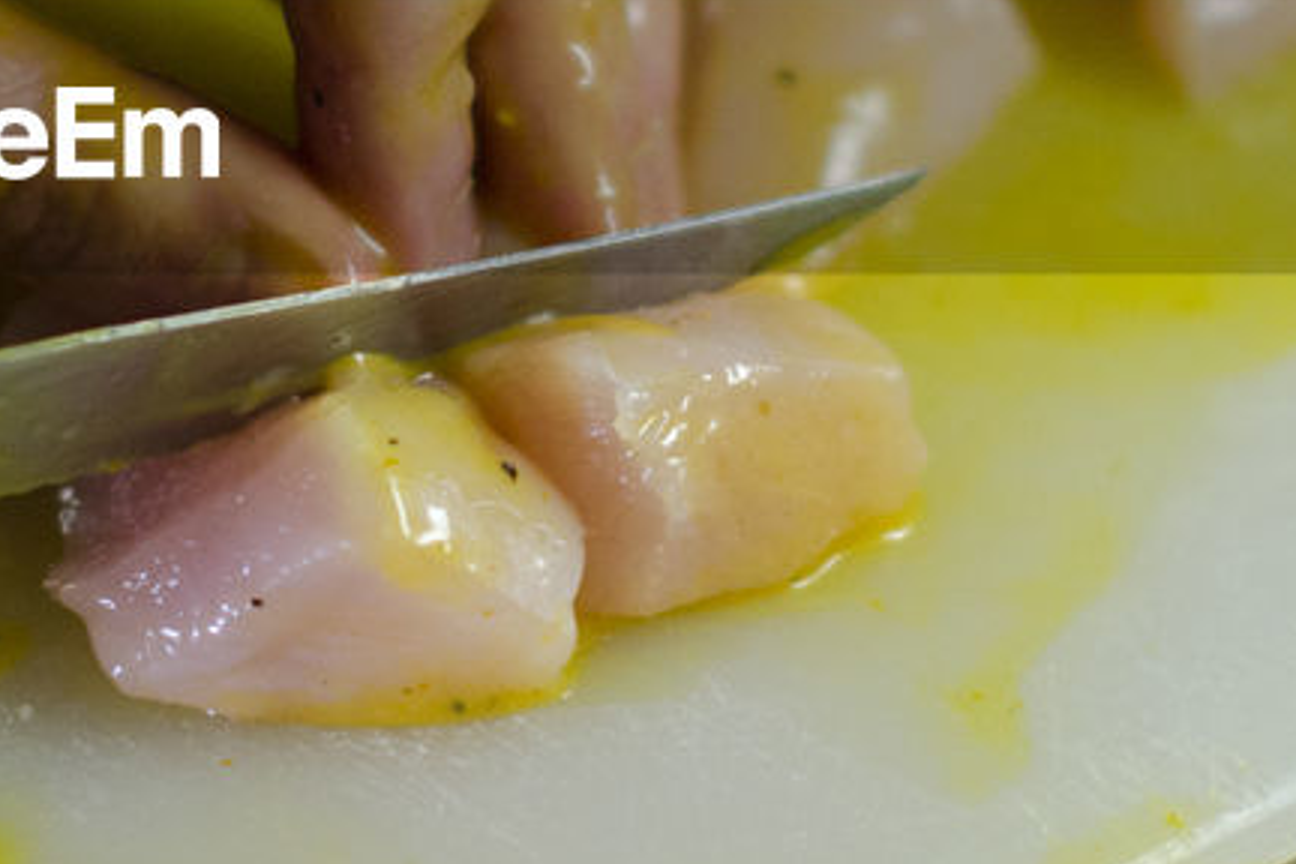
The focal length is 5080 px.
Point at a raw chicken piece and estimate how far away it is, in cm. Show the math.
Pixel: (328, 565)
Edges: (49, 580), (577, 553)
Size in the image = √((577 − 49)² + (580 − 553)²) = 529 px
True size ≈ 4.4 cm
Depth = focal length × true size ÷ size in the image = 5080 × 4.4 ÷ 529 = 42.3 cm
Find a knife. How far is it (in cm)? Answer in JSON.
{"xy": [16, 415], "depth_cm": 41.0}
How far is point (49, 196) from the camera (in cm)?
43.0
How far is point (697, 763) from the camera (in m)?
0.424
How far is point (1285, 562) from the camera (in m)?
0.444
